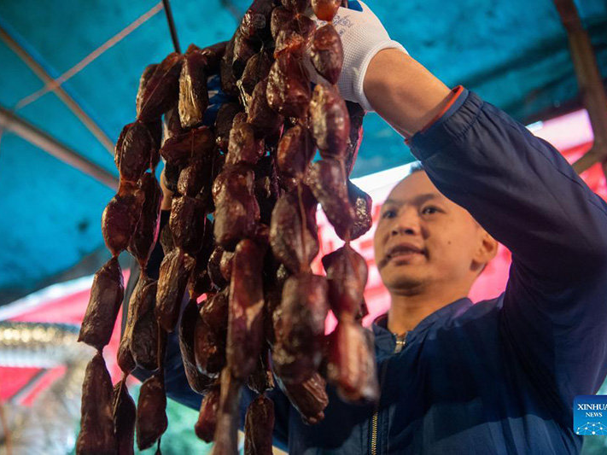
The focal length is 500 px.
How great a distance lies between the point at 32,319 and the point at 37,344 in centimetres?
43

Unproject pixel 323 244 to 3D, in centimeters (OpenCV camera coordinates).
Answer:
(8, 7, 204)

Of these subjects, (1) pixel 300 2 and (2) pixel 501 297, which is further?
(2) pixel 501 297

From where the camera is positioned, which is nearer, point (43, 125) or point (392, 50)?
point (392, 50)

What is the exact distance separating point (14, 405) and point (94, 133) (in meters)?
1.32

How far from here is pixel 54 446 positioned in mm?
2105

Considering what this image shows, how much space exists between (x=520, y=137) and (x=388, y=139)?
119 centimetres

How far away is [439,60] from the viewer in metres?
1.71

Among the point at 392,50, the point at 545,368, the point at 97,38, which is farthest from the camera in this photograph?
the point at 97,38

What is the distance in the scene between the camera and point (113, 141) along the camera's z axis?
2014 millimetres

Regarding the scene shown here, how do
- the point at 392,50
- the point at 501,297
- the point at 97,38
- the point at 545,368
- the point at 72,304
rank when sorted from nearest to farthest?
the point at 392,50, the point at 545,368, the point at 501,297, the point at 97,38, the point at 72,304

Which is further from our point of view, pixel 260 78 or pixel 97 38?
pixel 97 38

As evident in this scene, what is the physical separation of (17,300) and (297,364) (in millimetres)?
2646

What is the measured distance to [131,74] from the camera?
1.80m

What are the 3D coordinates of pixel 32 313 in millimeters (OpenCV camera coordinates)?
(-1445, 459, 2621)

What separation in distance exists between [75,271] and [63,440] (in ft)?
2.62

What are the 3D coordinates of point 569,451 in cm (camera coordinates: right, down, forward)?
(52, 44, 99)

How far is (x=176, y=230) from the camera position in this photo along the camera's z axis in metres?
0.62

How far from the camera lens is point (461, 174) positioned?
2.29ft

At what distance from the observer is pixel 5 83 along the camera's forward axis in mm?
1860

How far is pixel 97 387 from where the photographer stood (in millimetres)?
584

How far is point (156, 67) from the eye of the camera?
0.83 meters

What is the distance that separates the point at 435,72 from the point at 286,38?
1290 mm
